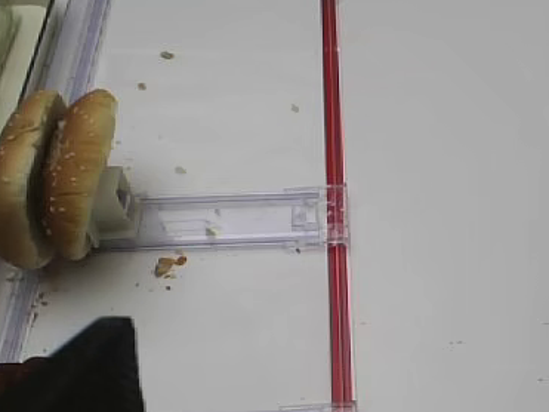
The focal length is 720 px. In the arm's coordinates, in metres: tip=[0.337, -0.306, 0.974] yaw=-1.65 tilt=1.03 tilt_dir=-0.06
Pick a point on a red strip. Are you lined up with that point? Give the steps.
Red strip: at (342, 378)
Where the gripper would land if it went straight down: below the picture
Offset right in the picture ≈ -0.009 m
Offset up in the picture ≈ 0.090 m
Picture right, in the arm's axes = (cos(yaw), sin(yaw)) = (cos(-1.65), sin(-1.65)) = (-0.079, -0.997)
Picture up, in the arm's axes = (-sin(yaw), cos(yaw)) = (0.997, -0.079)
Move = offset right × picture right + offset up × picture up = -0.009 × (-0.079, -0.997) + 0.090 × (0.997, -0.079) = (0.090, 0.002) m
New position = tip + move = (0.337, -0.306) + (0.090, 0.002) = (0.427, -0.304) m
Distance to move = √(0.090² + 0.002²) = 0.090 m
Lined up (within 0.02 m)? 0.090 ≥ 0.02, so no
